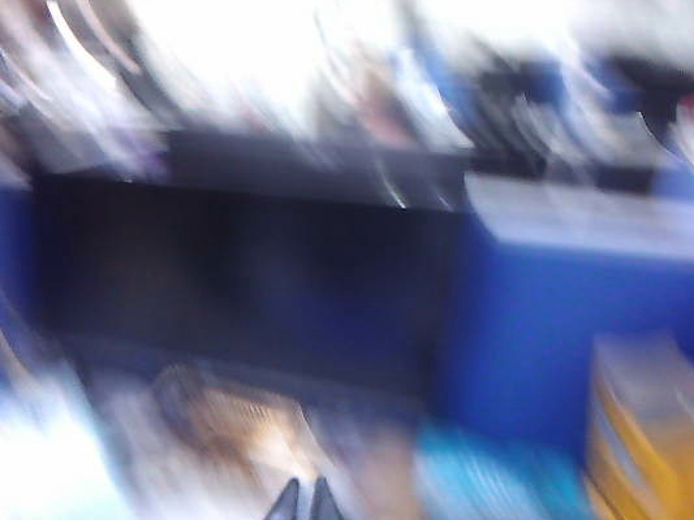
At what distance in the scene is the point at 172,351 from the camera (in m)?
0.812

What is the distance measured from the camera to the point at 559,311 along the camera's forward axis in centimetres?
68.9

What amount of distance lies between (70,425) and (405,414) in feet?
1.679

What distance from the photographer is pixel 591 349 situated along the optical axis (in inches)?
27.48

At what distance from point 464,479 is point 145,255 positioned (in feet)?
1.641

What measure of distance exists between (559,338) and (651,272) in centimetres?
12.7

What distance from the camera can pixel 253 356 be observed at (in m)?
0.780

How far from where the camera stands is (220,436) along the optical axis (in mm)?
866

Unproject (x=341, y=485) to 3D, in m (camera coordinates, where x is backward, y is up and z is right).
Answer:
(-0.768, -0.291, -0.007)

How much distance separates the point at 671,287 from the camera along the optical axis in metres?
0.654

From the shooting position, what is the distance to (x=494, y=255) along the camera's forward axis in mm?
683

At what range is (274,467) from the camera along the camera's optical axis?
32.71 inches

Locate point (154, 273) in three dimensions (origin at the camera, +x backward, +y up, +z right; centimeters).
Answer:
(-77.0, -1.8, -24.8)

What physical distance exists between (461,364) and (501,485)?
167 millimetres

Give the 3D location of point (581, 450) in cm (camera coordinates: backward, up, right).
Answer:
(-75.3, -24.3, 29.8)

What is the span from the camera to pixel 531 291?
0.687 m

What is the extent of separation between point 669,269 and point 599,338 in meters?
0.110

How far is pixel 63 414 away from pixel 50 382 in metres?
0.079
